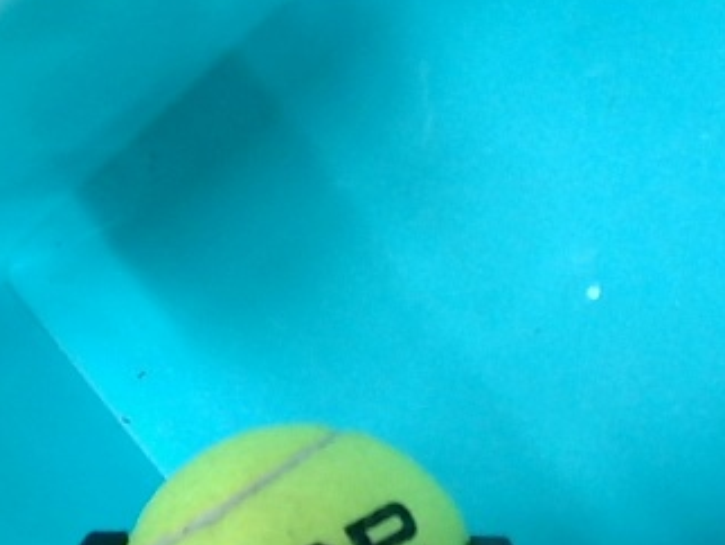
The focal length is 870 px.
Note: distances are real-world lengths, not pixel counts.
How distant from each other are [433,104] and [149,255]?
104 mm

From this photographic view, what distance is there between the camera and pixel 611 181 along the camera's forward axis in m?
0.233

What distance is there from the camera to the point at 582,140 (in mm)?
231

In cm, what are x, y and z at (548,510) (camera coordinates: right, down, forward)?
(5.7, 7.3, 26.9)

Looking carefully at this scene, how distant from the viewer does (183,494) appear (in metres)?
0.142

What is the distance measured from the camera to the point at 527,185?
239 millimetres

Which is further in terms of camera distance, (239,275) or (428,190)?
(239,275)

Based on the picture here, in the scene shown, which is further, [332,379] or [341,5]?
[332,379]

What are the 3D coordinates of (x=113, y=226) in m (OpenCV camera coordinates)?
(-0.080, -0.015, 0.278)

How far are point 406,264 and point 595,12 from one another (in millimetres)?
87

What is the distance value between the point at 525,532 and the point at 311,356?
8.7 cm

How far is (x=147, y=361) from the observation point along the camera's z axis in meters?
0.290

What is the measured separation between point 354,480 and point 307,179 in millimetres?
133

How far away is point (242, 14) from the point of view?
237 mm

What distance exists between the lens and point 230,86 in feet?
0.829

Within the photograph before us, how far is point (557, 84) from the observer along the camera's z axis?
22.8cm

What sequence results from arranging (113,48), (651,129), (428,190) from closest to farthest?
(113,48) < (651,129) < (428,190)

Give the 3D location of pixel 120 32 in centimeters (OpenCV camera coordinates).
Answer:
(-5.1, -5.1, 18.4)

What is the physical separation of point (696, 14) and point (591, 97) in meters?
0.032

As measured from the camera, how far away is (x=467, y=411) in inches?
10.45

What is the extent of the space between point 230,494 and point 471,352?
5.26 inches

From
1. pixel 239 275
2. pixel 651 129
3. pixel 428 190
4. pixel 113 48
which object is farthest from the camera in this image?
pixel 239 275

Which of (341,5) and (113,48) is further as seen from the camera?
(341,5)
